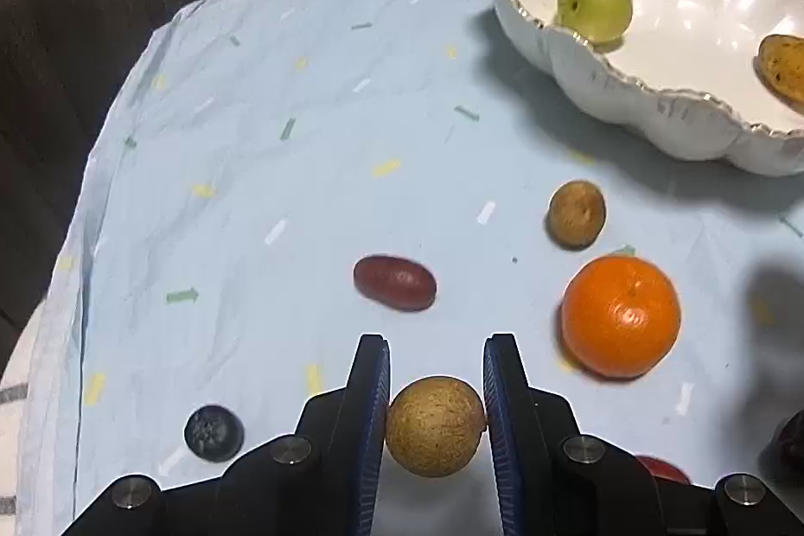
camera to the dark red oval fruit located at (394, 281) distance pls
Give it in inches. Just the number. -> 8.0
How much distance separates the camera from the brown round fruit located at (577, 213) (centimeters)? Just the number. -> 21.8
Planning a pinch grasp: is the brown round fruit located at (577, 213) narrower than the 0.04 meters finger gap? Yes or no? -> Yes
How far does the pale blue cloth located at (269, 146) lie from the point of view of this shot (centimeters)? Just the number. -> 27.1
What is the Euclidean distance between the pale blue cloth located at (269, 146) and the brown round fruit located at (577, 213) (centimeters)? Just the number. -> 16.1
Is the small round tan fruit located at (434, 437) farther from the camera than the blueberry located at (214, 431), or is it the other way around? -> blueberry
